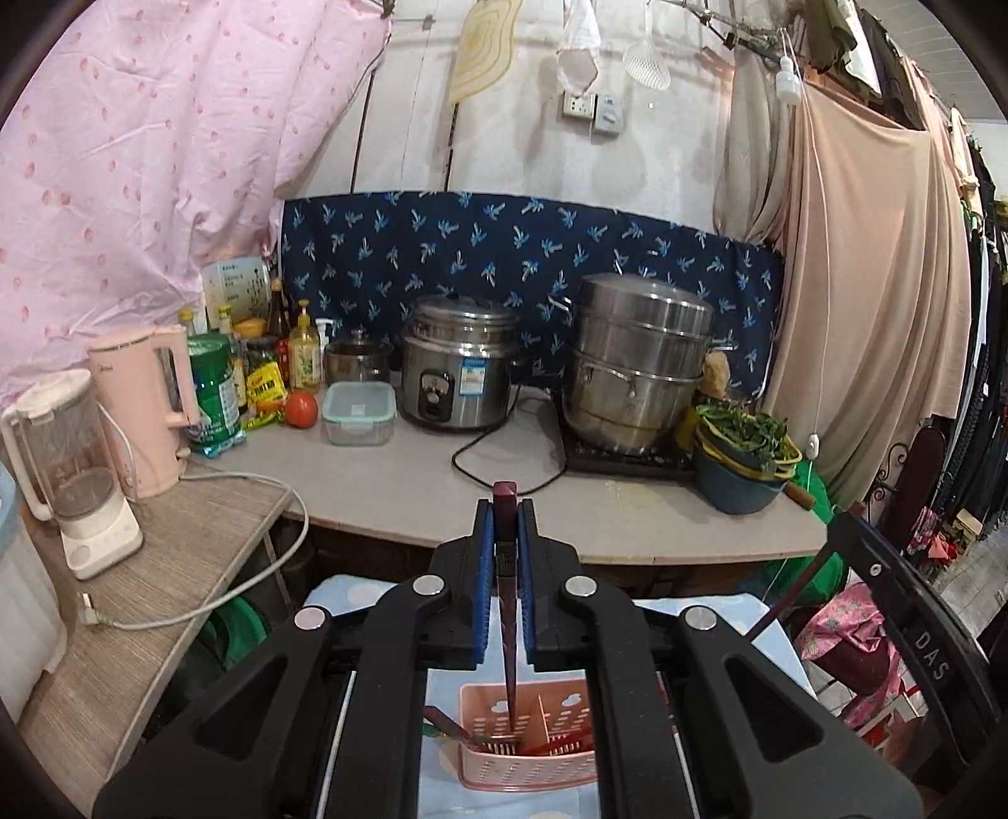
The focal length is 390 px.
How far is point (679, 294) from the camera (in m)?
0.618
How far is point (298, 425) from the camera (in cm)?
71.9
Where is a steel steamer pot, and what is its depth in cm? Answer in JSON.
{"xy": [460, 342], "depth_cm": 72.7}
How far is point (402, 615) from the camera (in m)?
0.068
